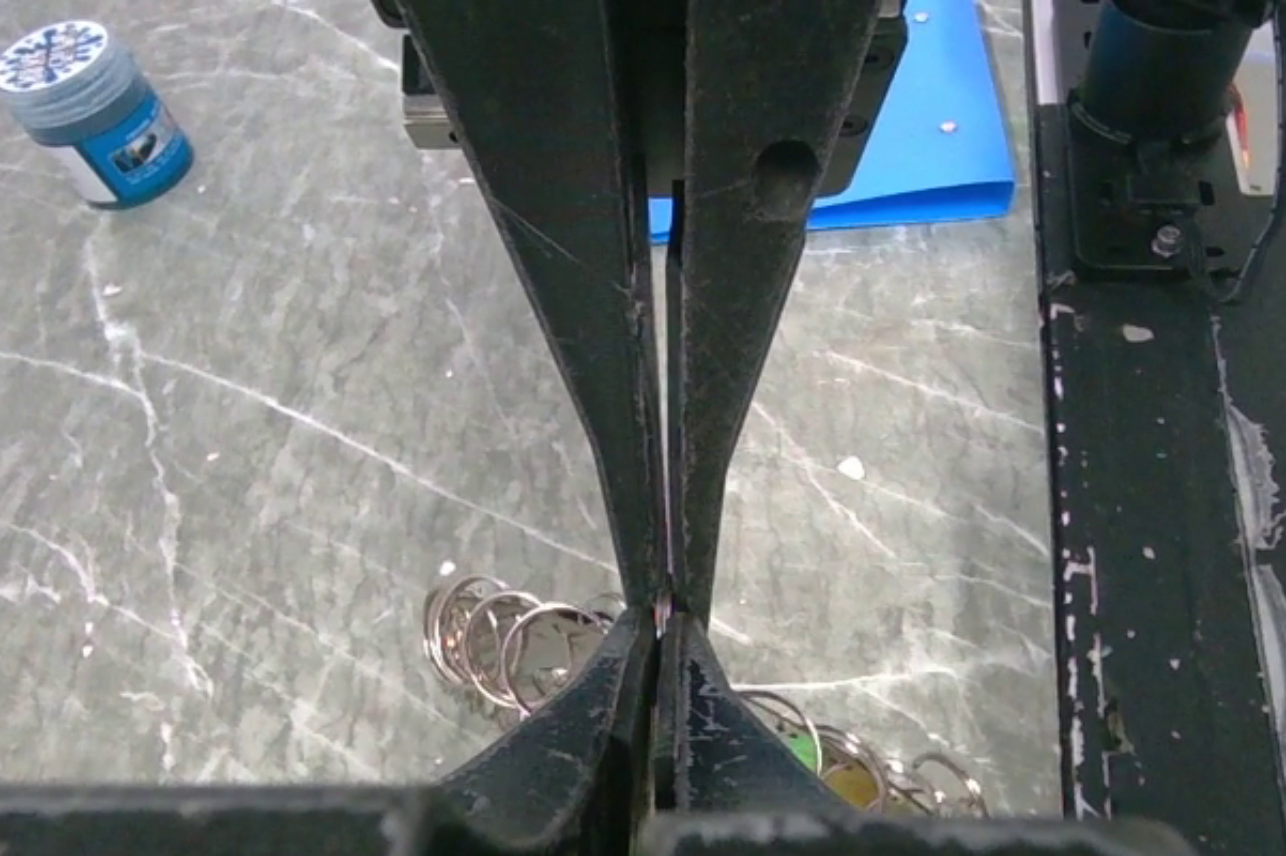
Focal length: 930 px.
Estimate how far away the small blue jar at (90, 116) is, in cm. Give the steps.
Actual size ≈ 6.0 cm
Edges: (46, 146), (146, 80)
Apparent size = √((146 - 46)² + (146 - 80)²) = 120 px
Depth = focal length × actual size / apparent size = 930 × 6.0 / 120 = 46.5 cm
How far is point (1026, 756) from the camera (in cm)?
29.4
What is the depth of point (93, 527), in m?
0.388
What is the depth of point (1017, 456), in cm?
35.1
